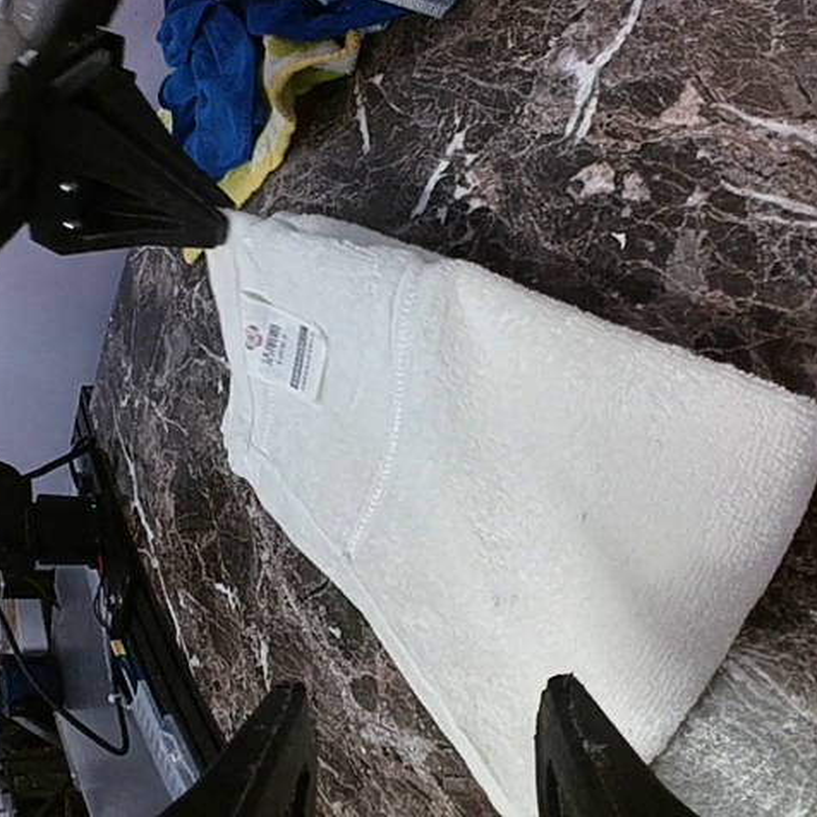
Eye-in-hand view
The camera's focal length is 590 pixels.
how far to the label located at (285, 345) from the fingertips
A rough figure will do. Don't use digits.
Sixteen centimetres.
Say whether the arm needs to shift left or right to align with the white towel located at (539, 491).
Right.
How far in the gripper's pointing direction does the white towel located at (539, 491) lie beyond the fingertips? A rough figure will do. Don't use digits.
Six centimetres.
